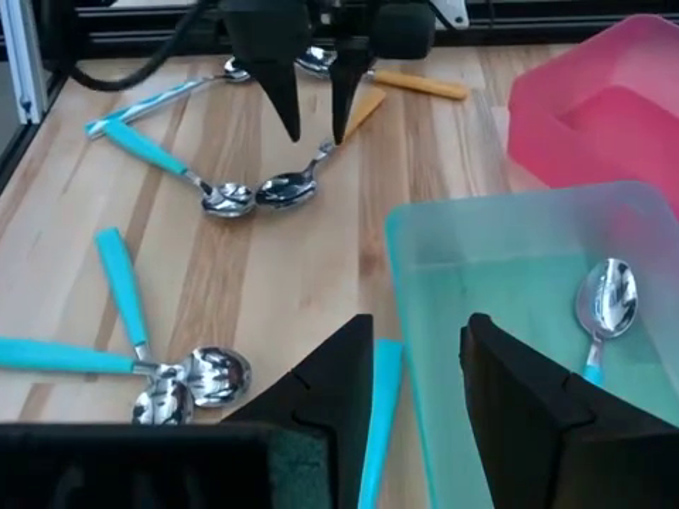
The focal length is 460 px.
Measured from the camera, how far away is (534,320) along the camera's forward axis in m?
0.316

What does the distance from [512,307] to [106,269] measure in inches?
12.13

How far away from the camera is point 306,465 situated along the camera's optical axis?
1.87 inches

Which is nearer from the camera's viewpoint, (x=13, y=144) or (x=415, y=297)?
(x=415, y=297)

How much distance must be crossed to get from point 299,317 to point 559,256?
0.204 metres

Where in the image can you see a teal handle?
[379,410]

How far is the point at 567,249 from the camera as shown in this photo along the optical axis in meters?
0.345

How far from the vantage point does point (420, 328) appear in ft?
1.054

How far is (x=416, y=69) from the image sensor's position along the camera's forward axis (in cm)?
49.2

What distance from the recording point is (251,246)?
1.230ft

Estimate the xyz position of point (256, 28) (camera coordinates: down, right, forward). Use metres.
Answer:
(-0.140, -0.051, 0.289)

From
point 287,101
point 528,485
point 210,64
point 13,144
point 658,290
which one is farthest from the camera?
point 210,64

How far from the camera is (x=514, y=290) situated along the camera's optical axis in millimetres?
331

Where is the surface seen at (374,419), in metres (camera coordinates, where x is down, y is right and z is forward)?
(0.102, 0.022, 0.283)

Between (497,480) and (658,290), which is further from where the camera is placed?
(658,290)

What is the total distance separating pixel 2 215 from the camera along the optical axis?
1.369ft

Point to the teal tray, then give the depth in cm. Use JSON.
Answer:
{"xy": [483, 242], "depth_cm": 34.3}

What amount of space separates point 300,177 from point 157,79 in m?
0.239

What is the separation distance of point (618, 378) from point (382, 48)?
269 mm
